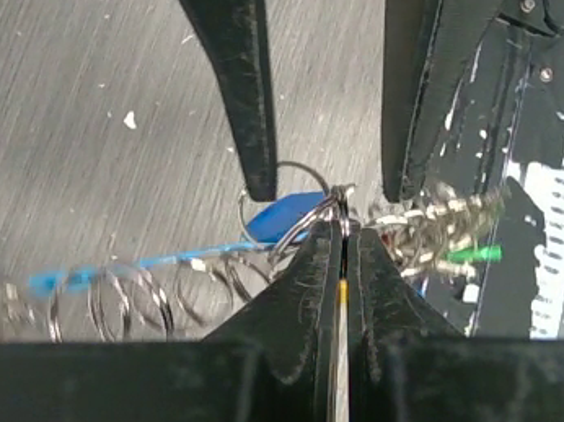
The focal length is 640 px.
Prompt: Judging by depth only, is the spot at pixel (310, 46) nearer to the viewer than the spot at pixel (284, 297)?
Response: Nope

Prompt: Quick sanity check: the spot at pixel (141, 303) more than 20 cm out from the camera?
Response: Yep

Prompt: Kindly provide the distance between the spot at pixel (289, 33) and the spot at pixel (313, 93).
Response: 4.5 cm

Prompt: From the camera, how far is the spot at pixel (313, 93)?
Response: 42.8 cm

